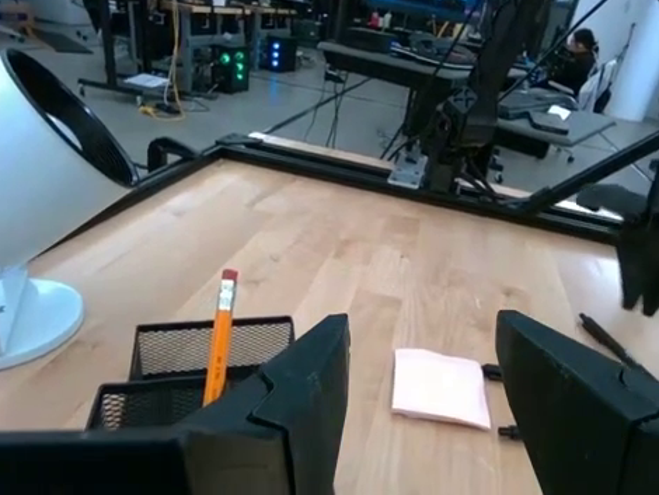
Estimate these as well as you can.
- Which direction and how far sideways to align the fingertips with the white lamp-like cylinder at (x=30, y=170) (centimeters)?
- 21.2 cm to the left
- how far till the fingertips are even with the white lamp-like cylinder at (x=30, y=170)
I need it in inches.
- 6.4 in
